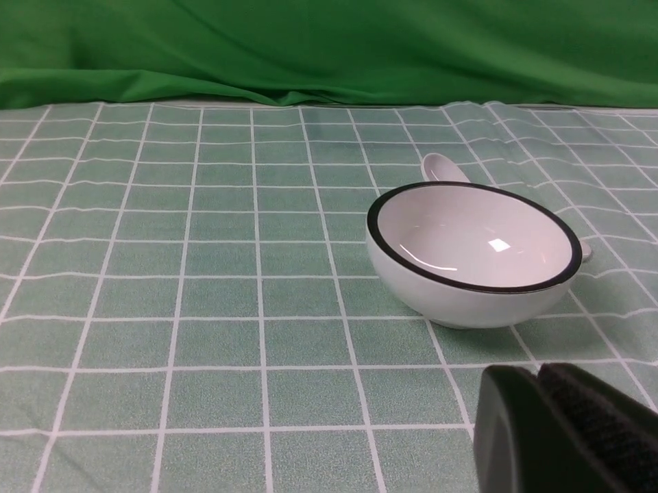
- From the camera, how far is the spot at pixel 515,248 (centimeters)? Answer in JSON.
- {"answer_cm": 36.7}
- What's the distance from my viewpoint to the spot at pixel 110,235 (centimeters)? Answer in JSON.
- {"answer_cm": 40.5}
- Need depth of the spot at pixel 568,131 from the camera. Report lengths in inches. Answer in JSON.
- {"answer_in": 23.9}
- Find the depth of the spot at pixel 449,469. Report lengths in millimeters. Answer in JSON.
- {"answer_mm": 278}
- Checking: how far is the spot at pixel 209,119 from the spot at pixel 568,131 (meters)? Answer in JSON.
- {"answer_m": 0.340}
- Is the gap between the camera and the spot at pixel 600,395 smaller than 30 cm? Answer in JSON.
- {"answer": true}
